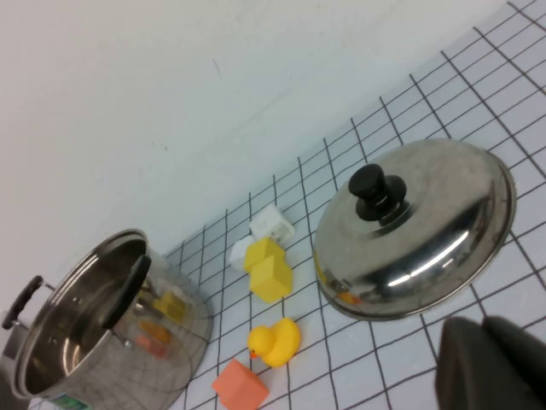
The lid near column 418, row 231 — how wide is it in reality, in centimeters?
Approx. 14.0 centimeters
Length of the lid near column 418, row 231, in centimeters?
Approx. 21.5 centimeters
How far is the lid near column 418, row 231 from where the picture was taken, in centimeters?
Approx. 46.2 centimeters
